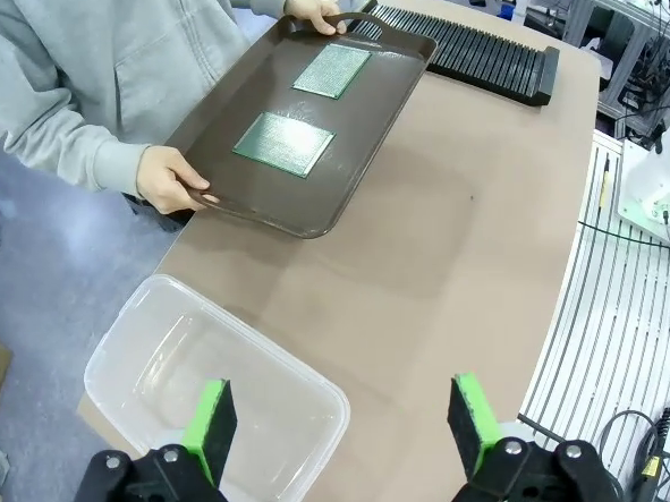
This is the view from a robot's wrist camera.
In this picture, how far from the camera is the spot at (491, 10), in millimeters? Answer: The spot at (491, 10) sits about 2237 mm away.
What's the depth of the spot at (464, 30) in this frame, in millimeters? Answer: Its depth is about 804 mm.
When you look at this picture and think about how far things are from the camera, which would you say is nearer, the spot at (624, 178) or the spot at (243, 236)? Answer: The spot at (243, 236) is in front.
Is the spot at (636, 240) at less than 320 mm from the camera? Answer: No
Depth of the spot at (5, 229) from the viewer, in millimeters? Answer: Its depth is about 1787 mm.
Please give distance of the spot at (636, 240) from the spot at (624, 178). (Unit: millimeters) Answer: ~153 mm
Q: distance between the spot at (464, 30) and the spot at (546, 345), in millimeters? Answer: Straight line: 692 mm.
